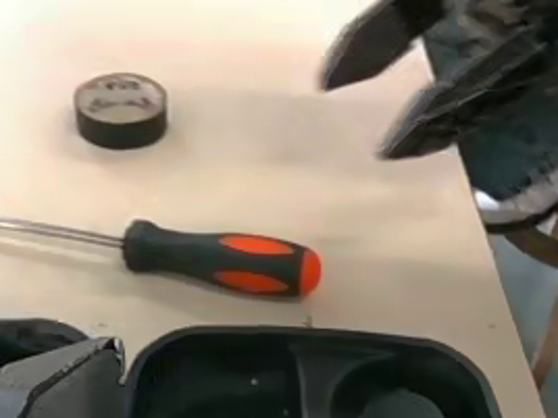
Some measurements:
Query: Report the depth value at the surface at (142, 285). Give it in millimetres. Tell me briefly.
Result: 382 millimeters or so.
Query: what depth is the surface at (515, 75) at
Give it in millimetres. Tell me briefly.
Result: Roughly 365 millimeters.
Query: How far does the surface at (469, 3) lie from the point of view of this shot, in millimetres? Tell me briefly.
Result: It's about 357 millimeters away.
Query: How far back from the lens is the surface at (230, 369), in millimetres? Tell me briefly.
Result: The surface at (230, 369) sits about 320 millimeters away.
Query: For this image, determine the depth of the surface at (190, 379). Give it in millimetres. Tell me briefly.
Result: That's 318 millimeters.
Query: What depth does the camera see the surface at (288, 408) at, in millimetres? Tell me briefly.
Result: 311 millimeters from the camera.
